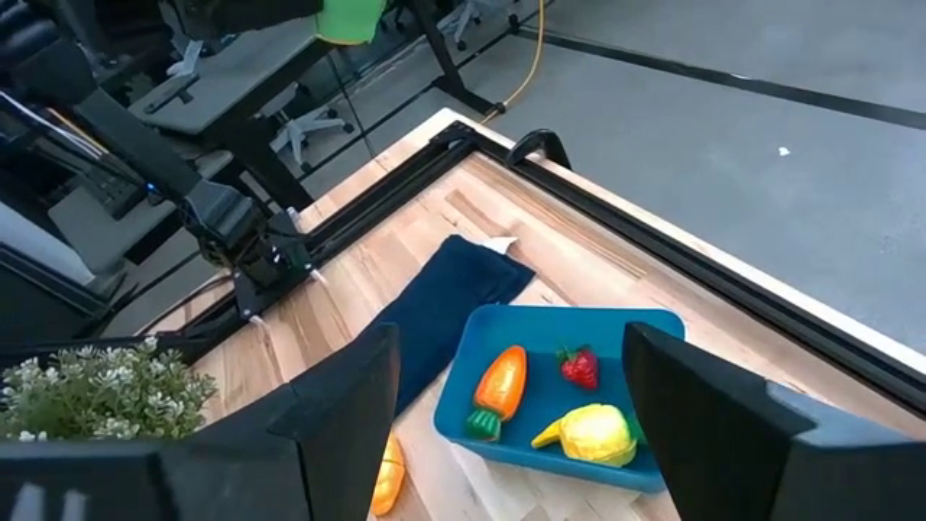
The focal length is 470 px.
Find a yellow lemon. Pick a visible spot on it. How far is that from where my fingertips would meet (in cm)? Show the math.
Where the fingertips would meet: at (517, 341), depth: about 10.9 cm
Yellow lemon: at (593, 433), depth: about 34.1 cm
Ahead = object depth - fingertip depth = 34.1 - 10.9 = 23.2 cm
Right of the fingertips: about 7.8 cm
Down from the fingertips: about 10.7 cm
Distance = sqrt(ahead^2 + right^2 + down^2) = sqrt(23.2^2 + 7.8^2 + 10.7^2) = 26.7 cm
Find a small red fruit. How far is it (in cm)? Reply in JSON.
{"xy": [580, 368], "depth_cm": 40.2}
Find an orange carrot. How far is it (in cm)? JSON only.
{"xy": [498, 390], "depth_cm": 41.1}
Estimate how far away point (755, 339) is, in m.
0.387
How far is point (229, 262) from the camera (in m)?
0.628
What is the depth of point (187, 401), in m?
0.426
